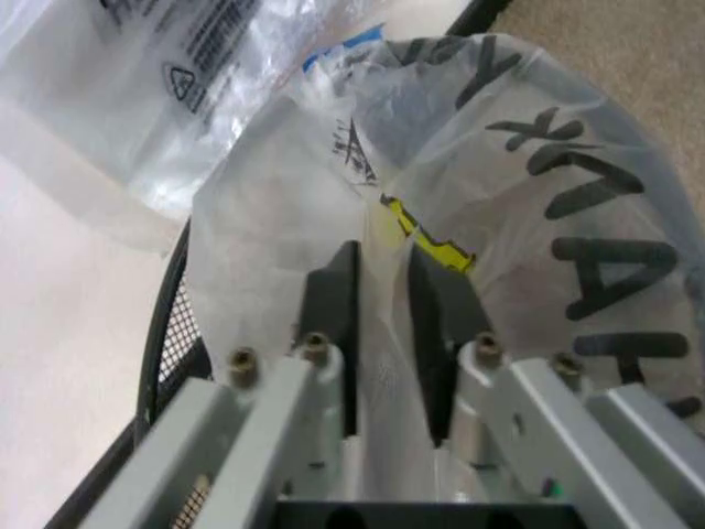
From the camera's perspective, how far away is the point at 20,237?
0.900 ft

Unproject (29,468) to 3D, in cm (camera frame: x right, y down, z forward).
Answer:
(-33.9, 16.0, 37.3)

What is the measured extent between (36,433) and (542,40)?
67.6 centimetres

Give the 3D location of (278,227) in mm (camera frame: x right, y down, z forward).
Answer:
(-35, -14, 171)

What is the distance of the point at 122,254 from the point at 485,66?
1.064 ft

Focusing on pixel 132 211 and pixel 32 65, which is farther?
pixel 132 211

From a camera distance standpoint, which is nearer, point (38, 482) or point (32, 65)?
point (32, 65)

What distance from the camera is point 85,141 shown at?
8.68 inches

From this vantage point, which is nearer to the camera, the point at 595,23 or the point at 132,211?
the point at 132,211

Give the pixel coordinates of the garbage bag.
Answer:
[463,198]

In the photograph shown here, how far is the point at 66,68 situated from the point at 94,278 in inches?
6.61

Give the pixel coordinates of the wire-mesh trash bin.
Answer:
(164, 332)

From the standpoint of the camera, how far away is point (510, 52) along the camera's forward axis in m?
0.16

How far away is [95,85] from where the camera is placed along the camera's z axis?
21.6 cm

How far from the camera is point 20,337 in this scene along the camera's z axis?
1.010 ft

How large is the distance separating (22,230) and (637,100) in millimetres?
599

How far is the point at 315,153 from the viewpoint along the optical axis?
0.18m

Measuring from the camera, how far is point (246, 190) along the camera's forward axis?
0.18 metres

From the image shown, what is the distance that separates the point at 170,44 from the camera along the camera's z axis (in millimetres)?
239
